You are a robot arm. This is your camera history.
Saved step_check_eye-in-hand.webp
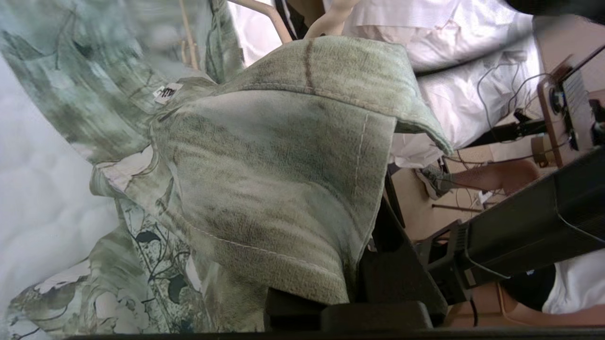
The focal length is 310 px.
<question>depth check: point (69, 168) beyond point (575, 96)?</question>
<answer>nope</answer>
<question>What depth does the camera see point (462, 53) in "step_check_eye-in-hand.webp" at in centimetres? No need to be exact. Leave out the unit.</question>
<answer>92</answer>
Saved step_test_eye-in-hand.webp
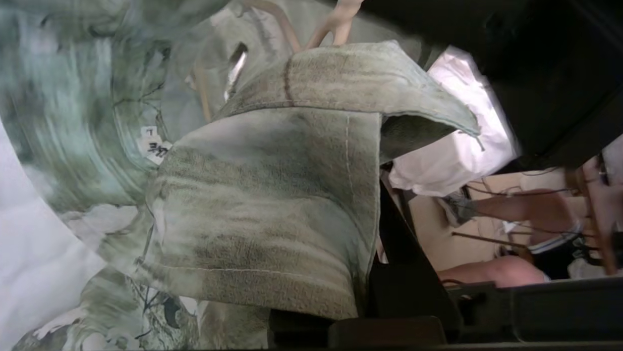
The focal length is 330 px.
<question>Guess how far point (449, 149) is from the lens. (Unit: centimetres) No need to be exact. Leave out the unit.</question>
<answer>96</answer>
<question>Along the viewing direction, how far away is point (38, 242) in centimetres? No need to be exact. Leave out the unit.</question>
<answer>36</answer>
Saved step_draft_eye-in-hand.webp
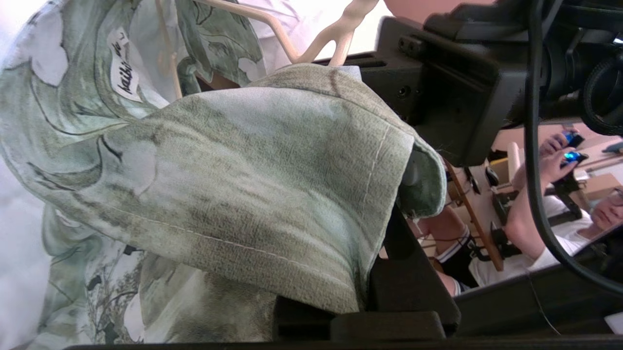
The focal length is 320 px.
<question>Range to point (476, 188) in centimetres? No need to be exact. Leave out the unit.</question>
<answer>128</answer>
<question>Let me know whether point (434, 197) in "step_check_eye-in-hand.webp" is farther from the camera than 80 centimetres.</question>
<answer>yep</answer>
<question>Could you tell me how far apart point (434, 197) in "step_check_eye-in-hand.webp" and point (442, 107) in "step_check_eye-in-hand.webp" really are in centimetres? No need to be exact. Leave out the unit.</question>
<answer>98</answer>
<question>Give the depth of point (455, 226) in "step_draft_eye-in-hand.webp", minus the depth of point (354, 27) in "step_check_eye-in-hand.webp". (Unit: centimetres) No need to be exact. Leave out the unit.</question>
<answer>68</answer>
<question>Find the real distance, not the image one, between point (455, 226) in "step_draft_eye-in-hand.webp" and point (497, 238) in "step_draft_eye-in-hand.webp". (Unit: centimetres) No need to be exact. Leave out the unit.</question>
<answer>42</answer>
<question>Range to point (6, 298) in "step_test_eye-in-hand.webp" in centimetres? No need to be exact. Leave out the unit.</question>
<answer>34</answer>
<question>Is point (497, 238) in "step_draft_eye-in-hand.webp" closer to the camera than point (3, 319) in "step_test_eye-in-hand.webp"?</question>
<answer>nope</answer>
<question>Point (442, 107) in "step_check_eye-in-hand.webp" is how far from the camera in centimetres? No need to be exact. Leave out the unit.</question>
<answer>92</answer>
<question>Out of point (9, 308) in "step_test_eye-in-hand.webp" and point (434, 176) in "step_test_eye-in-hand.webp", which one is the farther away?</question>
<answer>point (434, 176) in "step_test_eye-in-hand.webp"</answer>
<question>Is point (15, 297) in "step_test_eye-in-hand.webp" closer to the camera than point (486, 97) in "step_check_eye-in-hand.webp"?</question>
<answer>yep</answer>
